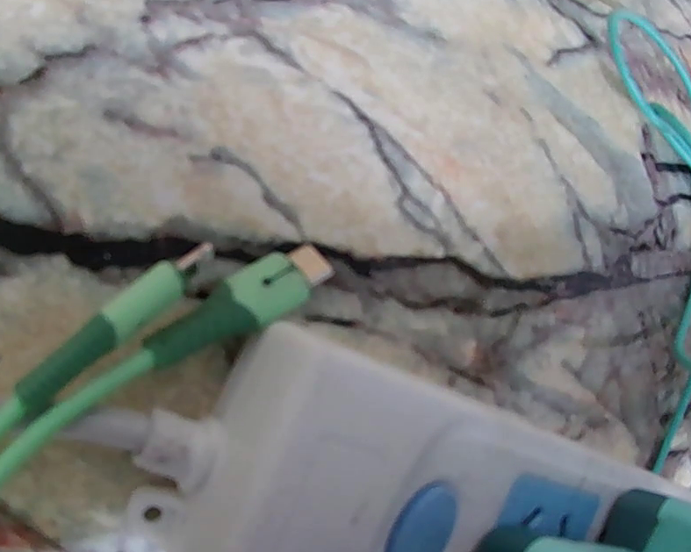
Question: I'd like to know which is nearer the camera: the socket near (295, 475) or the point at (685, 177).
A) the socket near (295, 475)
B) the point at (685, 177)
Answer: A

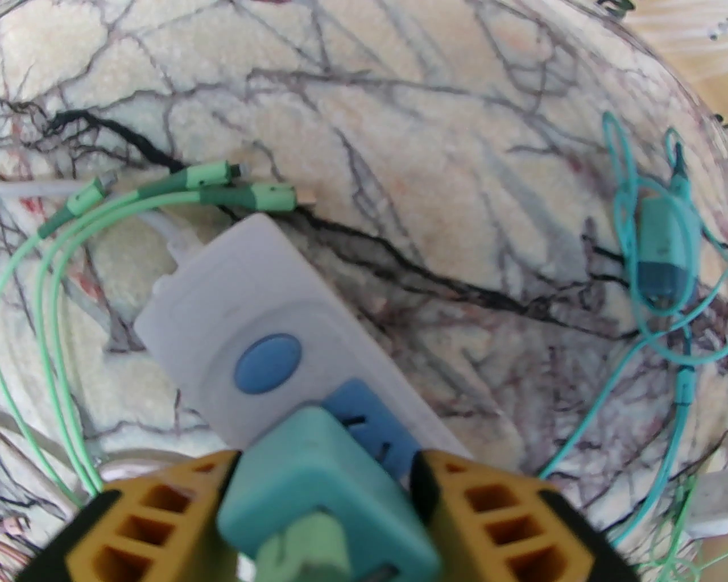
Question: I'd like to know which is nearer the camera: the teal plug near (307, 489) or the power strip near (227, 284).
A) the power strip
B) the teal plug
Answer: B

